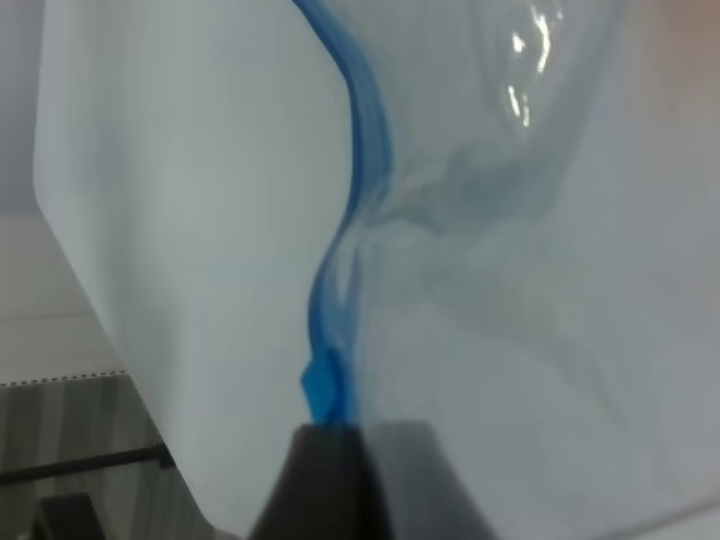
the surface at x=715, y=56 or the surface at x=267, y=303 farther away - The surface at x=267, y=303.
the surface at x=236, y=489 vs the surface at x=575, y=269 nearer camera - The surface at x=575, y=269.
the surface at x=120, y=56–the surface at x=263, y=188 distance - 6.8 in.
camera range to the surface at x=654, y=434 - 10.6 in.
